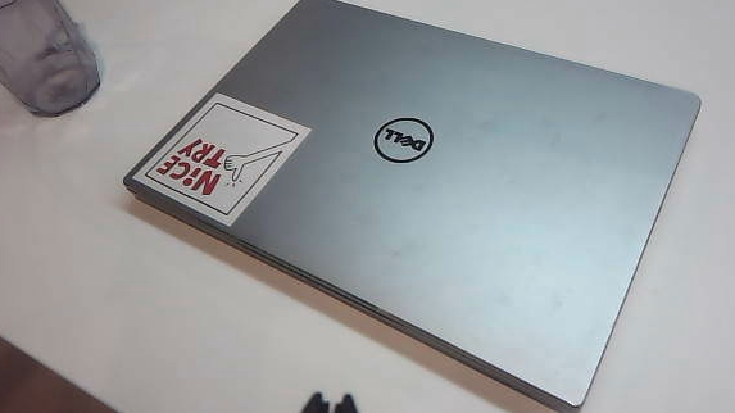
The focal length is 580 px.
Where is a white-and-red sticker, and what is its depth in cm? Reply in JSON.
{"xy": [222, 155], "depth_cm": 40.6}
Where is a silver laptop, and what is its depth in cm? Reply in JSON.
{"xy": [464, 186], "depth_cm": 36.4}
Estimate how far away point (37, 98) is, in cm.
46.8
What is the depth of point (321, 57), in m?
0.455
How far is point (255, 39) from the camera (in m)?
0.514
